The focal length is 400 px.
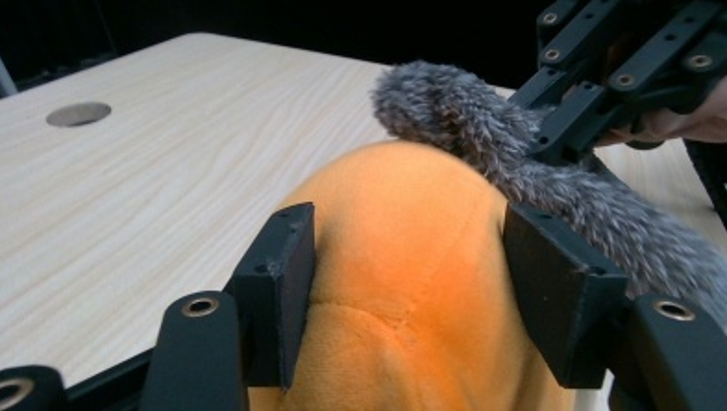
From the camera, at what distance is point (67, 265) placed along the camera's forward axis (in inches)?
8.84

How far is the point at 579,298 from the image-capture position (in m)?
0.068

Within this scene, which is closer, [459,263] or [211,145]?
[459,263]

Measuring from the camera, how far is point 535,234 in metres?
0.082

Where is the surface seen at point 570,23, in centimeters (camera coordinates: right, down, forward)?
(8.2, -7.2, 15.5)

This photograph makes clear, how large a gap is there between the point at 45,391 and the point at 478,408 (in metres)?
0.071

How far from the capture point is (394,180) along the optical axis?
99 millimetres

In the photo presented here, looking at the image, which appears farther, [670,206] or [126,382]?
[670,206]

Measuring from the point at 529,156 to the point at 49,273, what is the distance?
248mm

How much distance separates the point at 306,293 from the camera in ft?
0.285

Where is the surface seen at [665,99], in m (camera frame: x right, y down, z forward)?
(0.108, -0.038, 0.140)

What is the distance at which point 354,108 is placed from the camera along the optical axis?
390 mm

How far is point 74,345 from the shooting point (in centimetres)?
18.7

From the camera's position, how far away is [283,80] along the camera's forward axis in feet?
1.435

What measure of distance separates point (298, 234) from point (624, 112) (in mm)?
125

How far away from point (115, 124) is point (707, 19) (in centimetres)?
39.6

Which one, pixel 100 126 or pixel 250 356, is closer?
pixel 250 356

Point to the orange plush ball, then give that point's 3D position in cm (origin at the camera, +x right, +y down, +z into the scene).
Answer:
[398, 215], at (0.8, 0.2, 9.3)
